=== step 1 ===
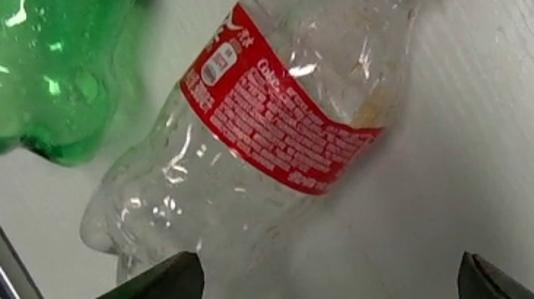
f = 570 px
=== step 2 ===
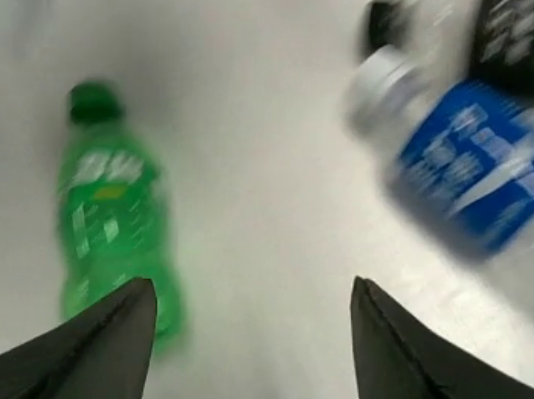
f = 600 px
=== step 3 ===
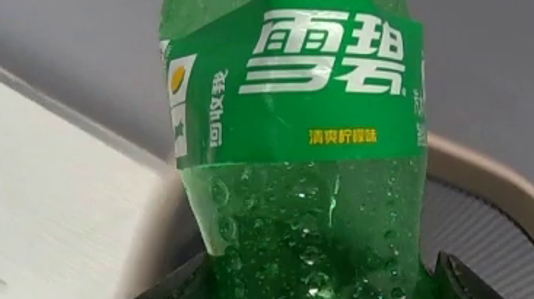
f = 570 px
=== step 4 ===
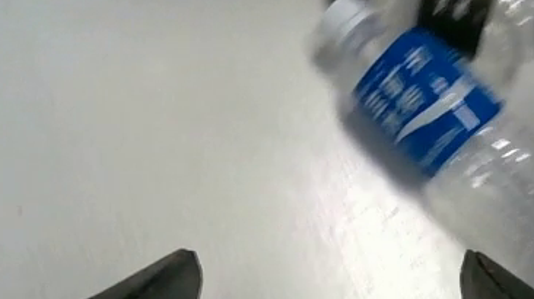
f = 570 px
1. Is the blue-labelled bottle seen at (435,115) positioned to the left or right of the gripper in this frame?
Right.
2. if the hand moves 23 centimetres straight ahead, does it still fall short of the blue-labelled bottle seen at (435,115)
nope
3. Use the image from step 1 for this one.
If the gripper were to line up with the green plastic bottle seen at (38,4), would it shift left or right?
Pretty sure it's left.
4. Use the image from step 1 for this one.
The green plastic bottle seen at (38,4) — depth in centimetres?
About 17.6 centimetres.
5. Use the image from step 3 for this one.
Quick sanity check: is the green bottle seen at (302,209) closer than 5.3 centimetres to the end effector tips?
yep
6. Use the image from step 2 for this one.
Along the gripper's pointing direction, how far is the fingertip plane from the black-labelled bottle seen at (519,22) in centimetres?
Estimated 17.7 centimetres.
